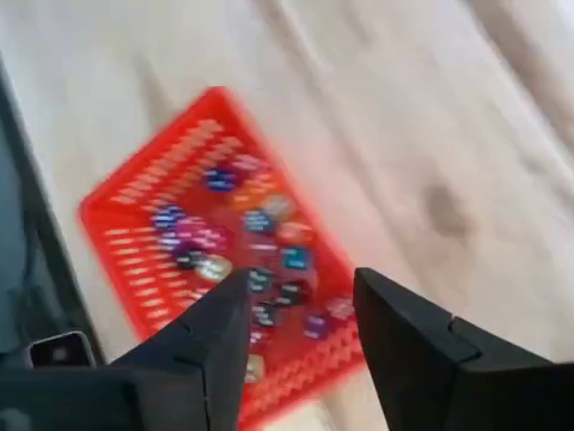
Pixel (x=518, y=47) is how far from the camera? 0.213m
Pixel (x=56, y=296) and pixel (x=147, y=280): which one is nearer to the camera? Pixel (x=147, y=280)
Please give distance of pixel (x=56, y=296) from pixel (x=223, y=132). 0.186m
camera to pixel (x=60, y=337) distance pls 0.253m
